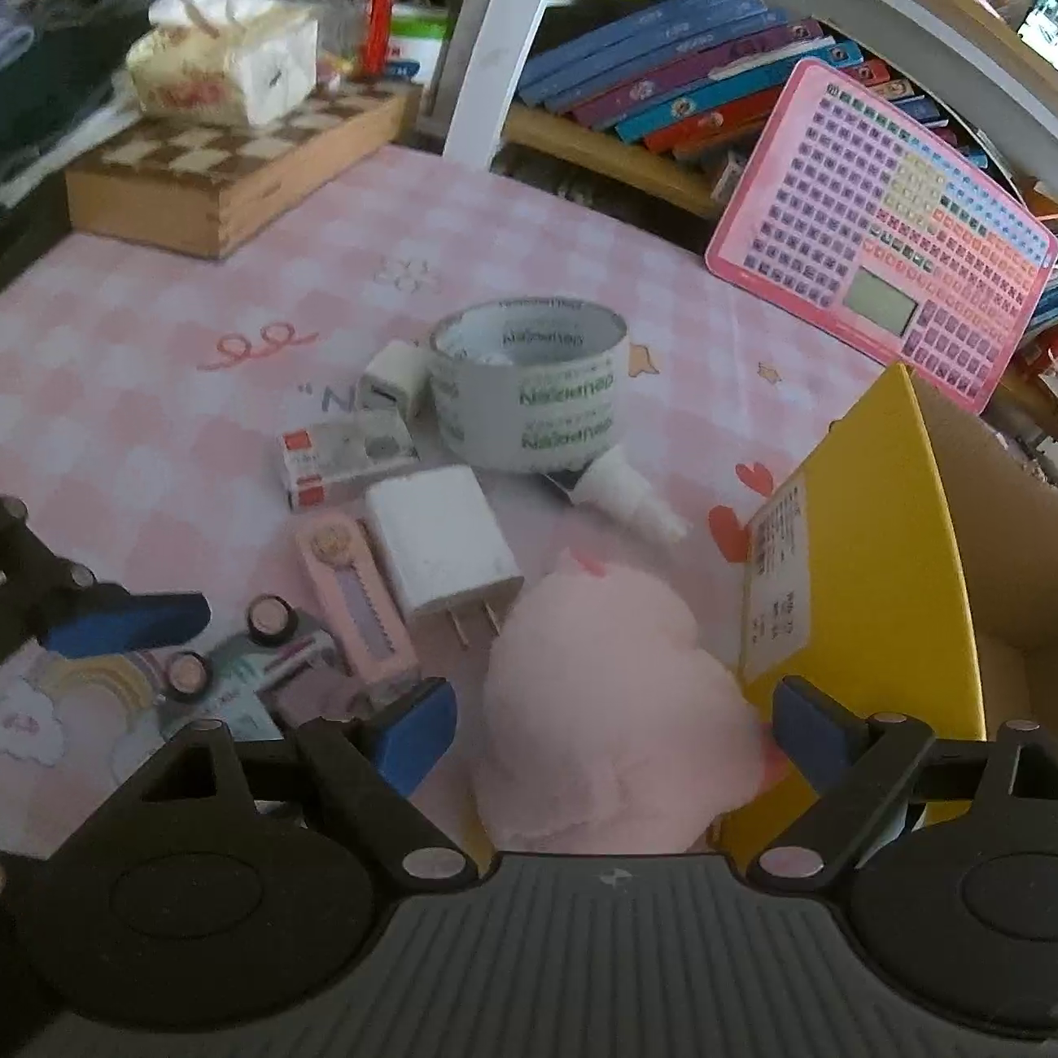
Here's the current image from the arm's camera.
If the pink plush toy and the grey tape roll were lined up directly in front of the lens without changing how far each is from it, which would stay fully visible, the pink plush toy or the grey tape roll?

The pink plush toy.

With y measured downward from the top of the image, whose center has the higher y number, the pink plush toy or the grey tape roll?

The pink plush toy.

